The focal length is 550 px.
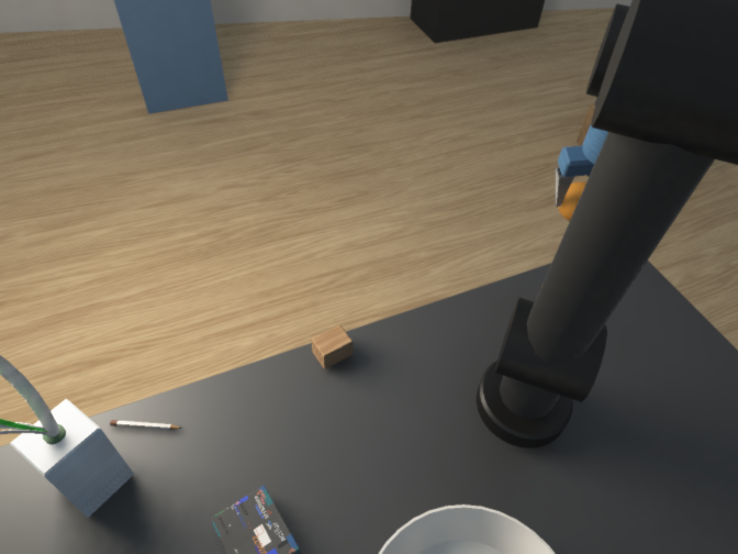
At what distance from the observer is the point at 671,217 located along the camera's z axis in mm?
413

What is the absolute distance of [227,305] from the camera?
201.3 centimetres

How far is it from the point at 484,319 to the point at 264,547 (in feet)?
1.50

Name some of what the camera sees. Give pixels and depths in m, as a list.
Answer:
- pencil (143, 424): 0.737 m
- block (332, 346): 0.789 m

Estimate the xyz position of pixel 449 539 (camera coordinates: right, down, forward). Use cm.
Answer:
(9.7, 31.1, 64.9)

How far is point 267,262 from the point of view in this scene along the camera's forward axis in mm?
2155

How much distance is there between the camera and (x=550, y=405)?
70.3cm

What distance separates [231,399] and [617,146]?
0.59m

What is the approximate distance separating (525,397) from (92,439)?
19.67 inches

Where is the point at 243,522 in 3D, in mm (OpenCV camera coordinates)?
(-142, 280, 637)

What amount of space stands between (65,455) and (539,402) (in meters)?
0.54

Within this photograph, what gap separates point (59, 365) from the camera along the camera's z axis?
1834mm

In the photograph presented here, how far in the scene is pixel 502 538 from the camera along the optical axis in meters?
0.64

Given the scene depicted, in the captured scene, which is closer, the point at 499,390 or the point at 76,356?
the point at 499,390

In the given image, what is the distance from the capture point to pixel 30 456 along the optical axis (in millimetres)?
583

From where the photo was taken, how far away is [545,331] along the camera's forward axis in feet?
1.91

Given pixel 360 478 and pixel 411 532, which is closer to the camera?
pixel 411 532
